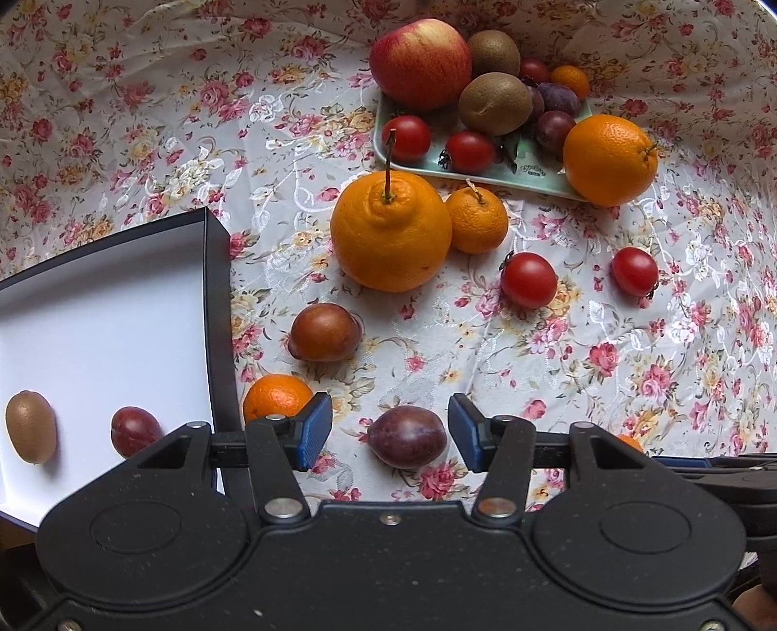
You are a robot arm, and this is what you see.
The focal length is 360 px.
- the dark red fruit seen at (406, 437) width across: 0.04 m.
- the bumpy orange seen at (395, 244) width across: 0.06 m.
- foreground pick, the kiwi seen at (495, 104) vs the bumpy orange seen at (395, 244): The bumpy orange.
